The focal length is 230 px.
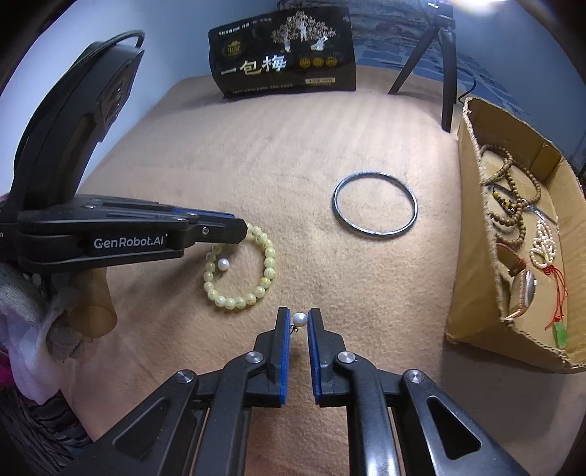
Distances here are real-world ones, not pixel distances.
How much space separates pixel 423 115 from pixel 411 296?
0.874 feet

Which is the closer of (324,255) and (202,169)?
(324,255)

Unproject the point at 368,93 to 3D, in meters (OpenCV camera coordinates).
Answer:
(0.116, -0.255, 0.275)

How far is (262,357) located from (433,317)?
0.114 metres

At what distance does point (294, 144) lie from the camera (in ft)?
0.738

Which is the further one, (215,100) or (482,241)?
(215,100)

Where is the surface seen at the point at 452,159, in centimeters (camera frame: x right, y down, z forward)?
(17.4, -10.5, 18.7)

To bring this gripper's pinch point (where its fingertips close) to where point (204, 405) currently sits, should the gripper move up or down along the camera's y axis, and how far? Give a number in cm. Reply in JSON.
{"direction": "down", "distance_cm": 1.7}

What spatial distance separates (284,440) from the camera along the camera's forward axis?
0.105 m

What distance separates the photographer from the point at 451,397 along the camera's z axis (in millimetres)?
98

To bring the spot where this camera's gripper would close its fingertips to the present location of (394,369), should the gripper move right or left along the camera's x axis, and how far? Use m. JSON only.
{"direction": "right", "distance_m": 0.060}

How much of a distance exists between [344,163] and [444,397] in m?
0.201

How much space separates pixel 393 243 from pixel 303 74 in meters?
0.300

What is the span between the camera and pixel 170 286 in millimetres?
167

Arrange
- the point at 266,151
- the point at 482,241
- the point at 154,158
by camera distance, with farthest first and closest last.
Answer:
the point at 154,158 → the point at 266,151 → the point at 482,241

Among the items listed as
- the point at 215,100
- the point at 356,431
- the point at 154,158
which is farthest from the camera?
the point at 215,100

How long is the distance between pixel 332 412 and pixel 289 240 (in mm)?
124

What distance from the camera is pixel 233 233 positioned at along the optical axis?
0.153 meters

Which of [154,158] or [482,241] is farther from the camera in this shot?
[154,158]

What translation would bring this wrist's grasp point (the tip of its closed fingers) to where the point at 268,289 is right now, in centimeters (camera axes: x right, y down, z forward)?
(-2.0, -1.3, 2.5)

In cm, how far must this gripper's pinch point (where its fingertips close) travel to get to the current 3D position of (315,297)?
2.2

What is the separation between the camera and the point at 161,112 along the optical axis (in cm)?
38.1

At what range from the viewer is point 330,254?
158 millimetres

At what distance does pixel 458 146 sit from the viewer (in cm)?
19.2

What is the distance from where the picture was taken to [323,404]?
0.067m

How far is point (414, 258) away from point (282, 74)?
0.329 m

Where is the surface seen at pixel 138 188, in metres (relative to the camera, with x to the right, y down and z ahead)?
(-0.215, -0.092, 0.247)
